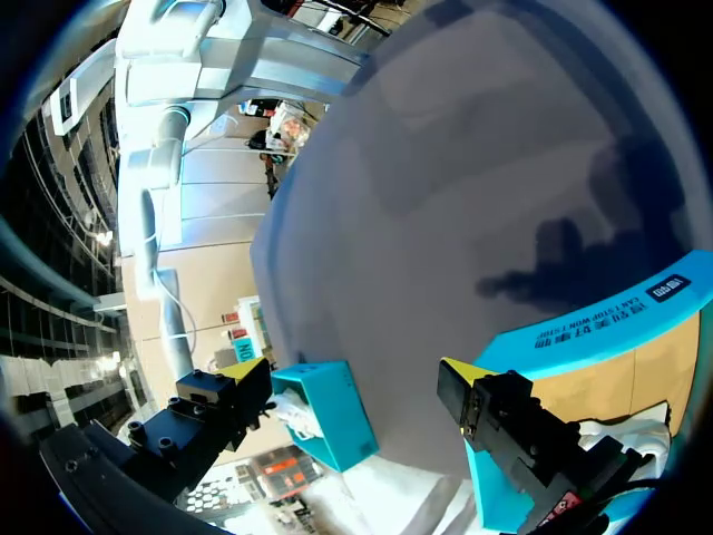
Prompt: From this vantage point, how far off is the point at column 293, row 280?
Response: About 31.3in.

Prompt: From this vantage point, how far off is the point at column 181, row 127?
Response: About 18.2in.

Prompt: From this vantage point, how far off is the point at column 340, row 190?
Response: About 21.0in.

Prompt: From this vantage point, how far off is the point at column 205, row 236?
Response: About 79.7in.

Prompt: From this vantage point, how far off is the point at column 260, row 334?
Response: About 76.1in.

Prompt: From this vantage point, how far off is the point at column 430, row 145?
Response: About 13.2in.

